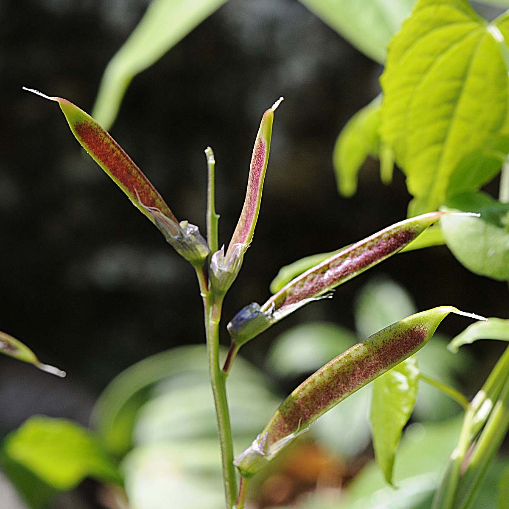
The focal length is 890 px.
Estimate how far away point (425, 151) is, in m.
0.17
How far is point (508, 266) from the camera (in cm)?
14.0
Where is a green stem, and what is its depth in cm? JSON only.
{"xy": [211, 202], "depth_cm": 12.1}
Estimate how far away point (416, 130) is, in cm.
16.7
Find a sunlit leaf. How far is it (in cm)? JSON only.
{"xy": [392, 411], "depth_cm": 14.0}
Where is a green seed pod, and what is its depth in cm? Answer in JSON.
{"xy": [341, 383], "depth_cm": 11.4}
